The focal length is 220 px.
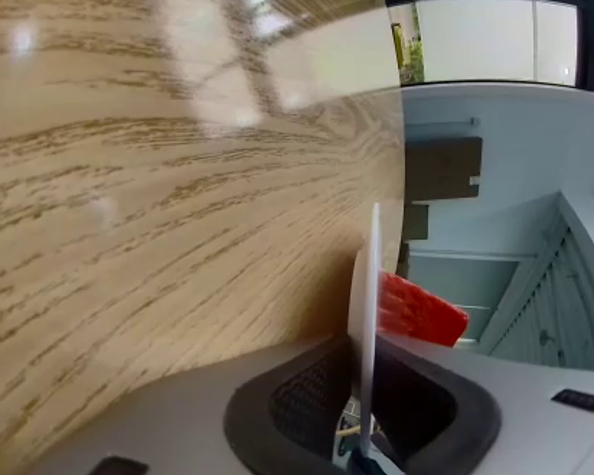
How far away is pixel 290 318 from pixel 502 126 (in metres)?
2.438

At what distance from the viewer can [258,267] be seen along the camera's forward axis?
73 mm

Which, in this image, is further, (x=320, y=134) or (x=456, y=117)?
(x=456, y=117)

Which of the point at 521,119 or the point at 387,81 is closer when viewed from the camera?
the point at 387,81

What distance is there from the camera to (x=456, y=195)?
181.1 cm

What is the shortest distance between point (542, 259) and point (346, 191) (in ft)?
11.318

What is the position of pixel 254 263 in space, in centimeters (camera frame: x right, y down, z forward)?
(-1.4, 0.8, 7.2)

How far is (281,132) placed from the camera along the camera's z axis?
0.258ft

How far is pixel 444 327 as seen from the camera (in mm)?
111

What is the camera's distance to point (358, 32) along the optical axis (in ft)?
0.466

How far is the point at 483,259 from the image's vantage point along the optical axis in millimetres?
2202

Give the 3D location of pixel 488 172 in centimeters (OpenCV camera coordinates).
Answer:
(189.5, -66.5, 158.6)

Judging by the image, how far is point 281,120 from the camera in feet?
0.255

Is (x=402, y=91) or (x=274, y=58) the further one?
(x=402, y=91)

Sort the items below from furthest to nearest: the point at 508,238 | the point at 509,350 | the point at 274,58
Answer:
1. the point at 509,350
2. the point at 508,238
3. the point at 274,58

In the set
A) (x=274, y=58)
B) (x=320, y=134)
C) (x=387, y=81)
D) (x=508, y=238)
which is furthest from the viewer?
(x=508, y=238)

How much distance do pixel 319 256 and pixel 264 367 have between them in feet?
0.180

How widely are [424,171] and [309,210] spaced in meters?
2.247

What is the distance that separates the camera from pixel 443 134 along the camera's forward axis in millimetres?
1650

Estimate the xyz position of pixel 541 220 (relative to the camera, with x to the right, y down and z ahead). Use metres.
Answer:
(2.715, -0.166, 1.470)

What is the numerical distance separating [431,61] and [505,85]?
78.6cm

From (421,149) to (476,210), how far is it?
1.014 metres

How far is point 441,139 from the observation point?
5.508 ft
